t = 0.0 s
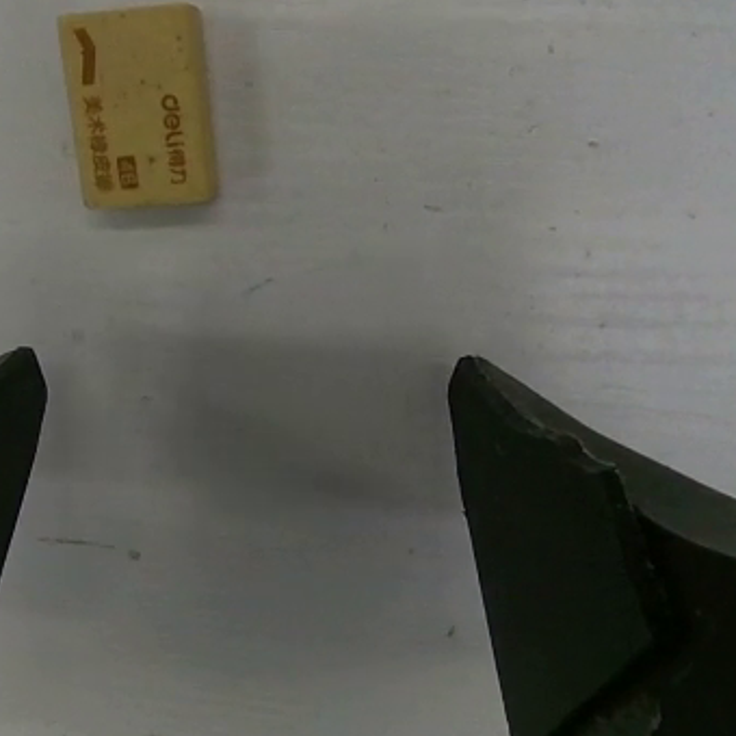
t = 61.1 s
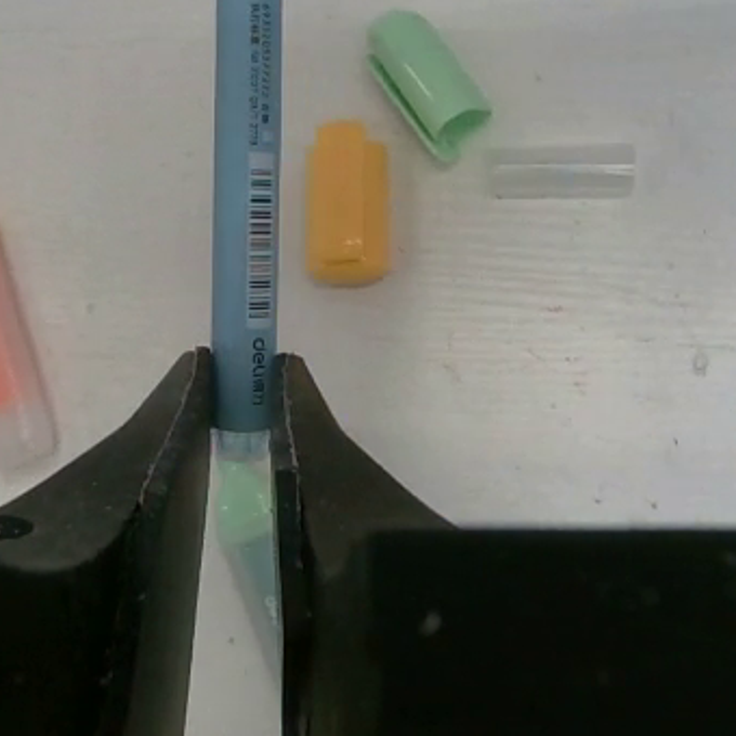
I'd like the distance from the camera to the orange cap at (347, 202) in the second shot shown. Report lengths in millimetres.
Roughly 241 mm from the viewpoint.
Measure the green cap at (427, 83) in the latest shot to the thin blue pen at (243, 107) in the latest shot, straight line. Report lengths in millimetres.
Just about 116 mm.
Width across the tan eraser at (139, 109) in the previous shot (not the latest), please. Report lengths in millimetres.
I'd put it at 22 mm.
